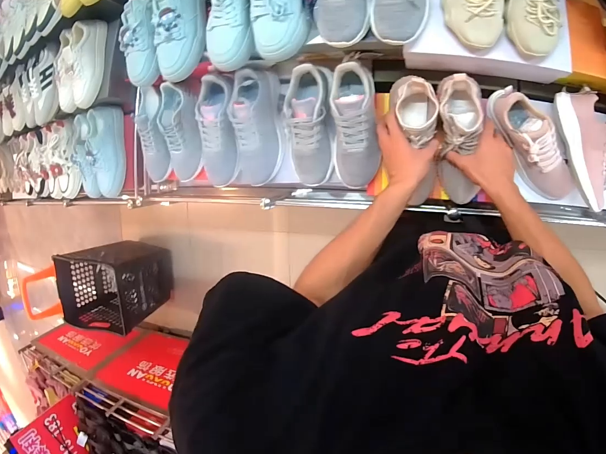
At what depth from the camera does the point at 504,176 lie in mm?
445

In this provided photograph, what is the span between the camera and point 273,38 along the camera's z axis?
50.0cm

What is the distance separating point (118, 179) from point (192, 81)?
1.160ft

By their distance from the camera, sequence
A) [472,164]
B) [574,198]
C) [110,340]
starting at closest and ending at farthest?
[472,164] → [574,198] → [110,340]

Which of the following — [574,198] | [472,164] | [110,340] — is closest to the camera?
[472,164]

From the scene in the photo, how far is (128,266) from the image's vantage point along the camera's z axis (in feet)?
4.843

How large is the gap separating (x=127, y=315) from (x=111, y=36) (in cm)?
126.3

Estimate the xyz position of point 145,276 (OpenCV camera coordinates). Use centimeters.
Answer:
(-82.0, 24.2, 159.2)

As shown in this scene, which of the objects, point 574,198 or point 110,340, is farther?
point 110,340

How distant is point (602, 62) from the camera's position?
362 mm

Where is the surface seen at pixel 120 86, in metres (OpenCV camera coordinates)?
(-0.511, -0.369, 0.761)

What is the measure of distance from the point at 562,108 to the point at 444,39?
0.253 metres

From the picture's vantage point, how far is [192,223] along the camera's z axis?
182.9 centimetres

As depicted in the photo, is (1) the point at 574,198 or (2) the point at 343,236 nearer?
(2) the point at 343,236

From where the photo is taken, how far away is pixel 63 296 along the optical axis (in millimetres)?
1432

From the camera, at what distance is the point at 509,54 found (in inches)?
16.61

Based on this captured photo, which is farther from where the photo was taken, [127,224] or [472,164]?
[127,224]

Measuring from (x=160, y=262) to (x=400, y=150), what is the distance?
1.539m

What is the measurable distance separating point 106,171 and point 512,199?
0.927 meters

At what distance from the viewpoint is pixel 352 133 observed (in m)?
0.574

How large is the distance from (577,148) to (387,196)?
1.214ft

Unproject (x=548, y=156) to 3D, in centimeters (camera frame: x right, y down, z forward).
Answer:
(42.6, -13.0, 47.2)

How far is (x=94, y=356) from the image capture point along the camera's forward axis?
1.505 m
